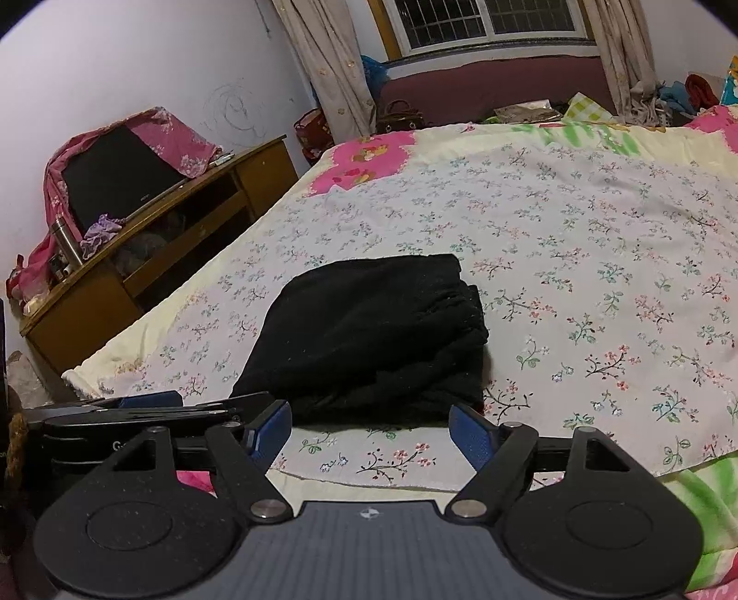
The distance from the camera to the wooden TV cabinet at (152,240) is 37 in.
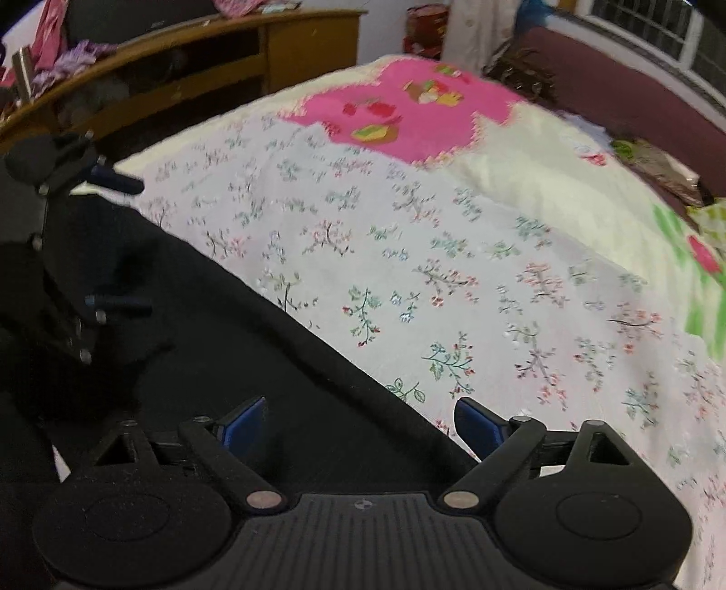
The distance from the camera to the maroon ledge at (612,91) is 41 in.
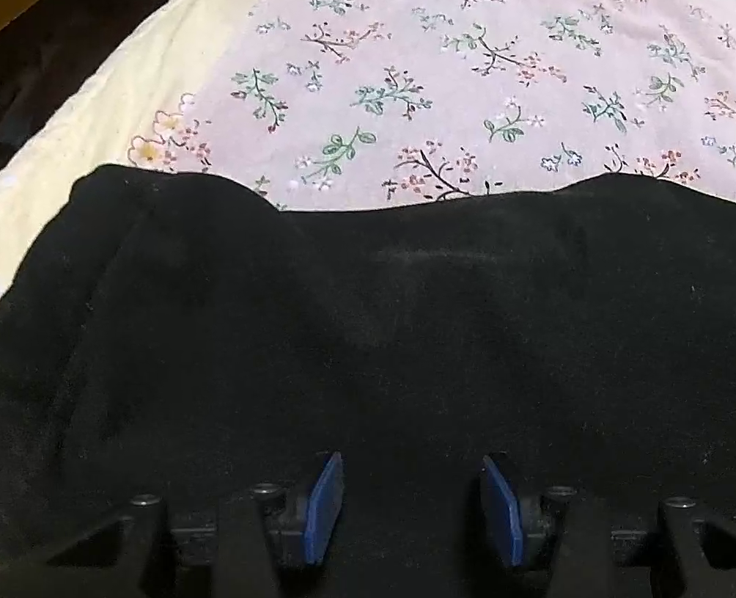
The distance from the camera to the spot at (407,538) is 6 in.
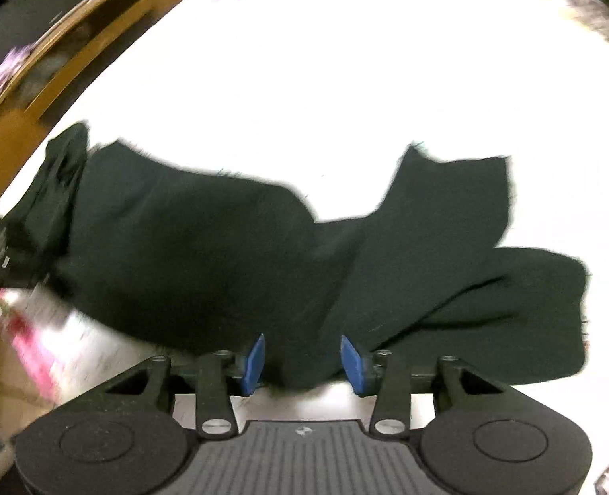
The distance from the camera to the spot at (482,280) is 7 in.
